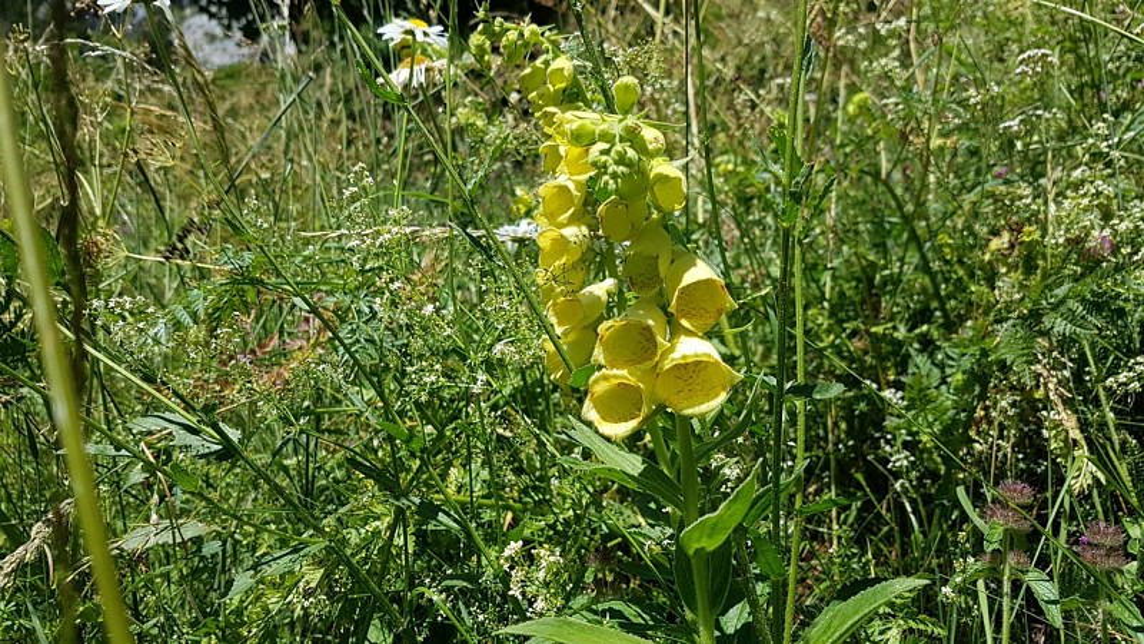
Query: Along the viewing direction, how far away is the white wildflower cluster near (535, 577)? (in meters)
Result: About 0.773 m.
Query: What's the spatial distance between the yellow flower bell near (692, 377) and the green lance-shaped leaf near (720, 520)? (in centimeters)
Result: About 6.6 cm.
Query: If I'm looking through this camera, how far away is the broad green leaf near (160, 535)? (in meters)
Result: About 0.800 m.
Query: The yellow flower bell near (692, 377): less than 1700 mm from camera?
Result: Yep.
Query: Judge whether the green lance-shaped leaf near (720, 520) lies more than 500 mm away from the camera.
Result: Yep.
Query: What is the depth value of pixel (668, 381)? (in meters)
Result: About 0.682 m.
